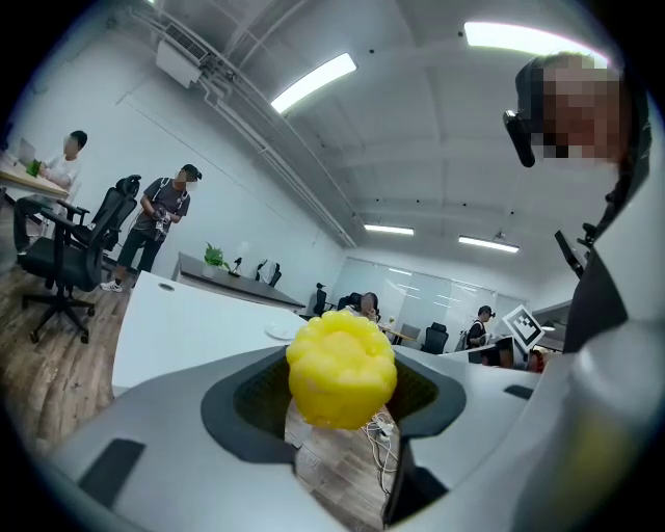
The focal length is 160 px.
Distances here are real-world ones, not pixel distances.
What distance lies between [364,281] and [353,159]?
326.1cm

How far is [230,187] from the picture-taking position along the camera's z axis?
2374 millimetres

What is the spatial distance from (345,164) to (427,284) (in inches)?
139.19

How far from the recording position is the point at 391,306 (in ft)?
13.171

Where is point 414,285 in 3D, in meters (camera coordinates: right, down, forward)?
(2.089, 0.470, 3.897)

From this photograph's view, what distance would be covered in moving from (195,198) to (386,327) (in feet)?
14.332

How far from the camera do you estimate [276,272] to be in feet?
10.774

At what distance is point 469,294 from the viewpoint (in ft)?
10.143

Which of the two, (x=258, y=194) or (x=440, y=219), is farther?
(x=440, y=219)

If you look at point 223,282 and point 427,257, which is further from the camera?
point 427,257

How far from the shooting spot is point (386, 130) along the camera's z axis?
2.169 m

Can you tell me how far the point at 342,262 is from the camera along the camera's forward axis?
535.7 centimetres

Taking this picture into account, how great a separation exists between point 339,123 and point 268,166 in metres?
1.670

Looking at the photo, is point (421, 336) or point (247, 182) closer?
point (247, 182)

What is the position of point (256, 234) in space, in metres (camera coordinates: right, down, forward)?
(-1.627, -0.687, 3.003)

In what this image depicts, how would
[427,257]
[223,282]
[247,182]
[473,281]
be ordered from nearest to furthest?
[223,282] → [247,182] → [473,281] → [427,257]

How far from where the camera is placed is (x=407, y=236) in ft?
14.639

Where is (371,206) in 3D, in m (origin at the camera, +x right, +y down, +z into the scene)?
(1.025, -1.736, 4.213)

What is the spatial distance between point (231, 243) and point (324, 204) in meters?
2.593

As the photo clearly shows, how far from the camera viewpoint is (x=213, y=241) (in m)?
2.358

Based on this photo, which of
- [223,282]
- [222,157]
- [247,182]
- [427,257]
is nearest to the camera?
[223,282]

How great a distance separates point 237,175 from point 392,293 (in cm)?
451.3

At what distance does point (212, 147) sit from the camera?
1.901 metres
